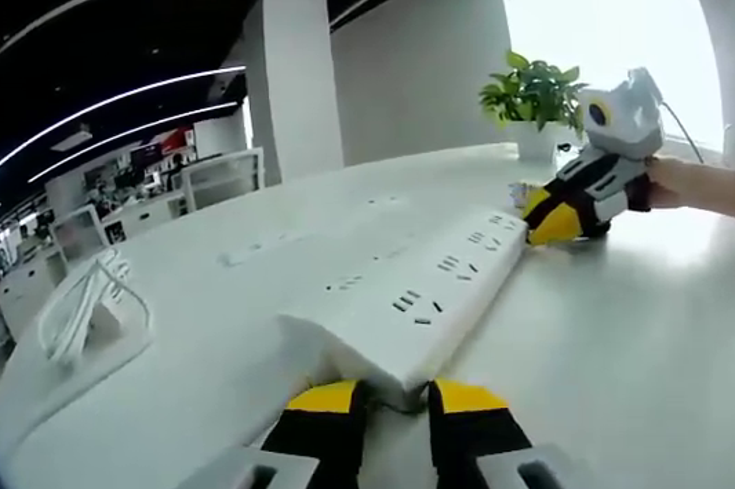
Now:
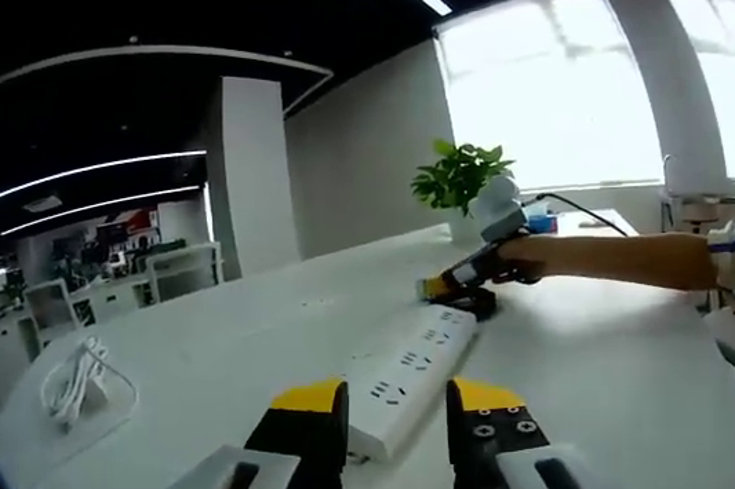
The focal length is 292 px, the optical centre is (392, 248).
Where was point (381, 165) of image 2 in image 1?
[434, 80]
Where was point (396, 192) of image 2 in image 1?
[453, 106]
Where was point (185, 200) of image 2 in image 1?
[223, 117]
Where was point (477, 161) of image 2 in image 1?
[551, 79]
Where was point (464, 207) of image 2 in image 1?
[538, 122]
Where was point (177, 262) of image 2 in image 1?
[215, 172]
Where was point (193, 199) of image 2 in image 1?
[232, 115]
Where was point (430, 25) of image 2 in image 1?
out of view
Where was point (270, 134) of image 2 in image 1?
[316, 45]
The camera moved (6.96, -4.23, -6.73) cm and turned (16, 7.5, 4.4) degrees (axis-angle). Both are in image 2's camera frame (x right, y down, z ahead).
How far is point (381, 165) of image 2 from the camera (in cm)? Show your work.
Same point in image 1: (434, 80)
Lens distortion: too large to triangulate
Estimated depth ≈ 291.6 cm
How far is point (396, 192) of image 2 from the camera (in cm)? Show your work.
Same point in image 1: (453, 106)
Lens distortion: too large to triangulate
Estimated depth ≈ 287.5 cm
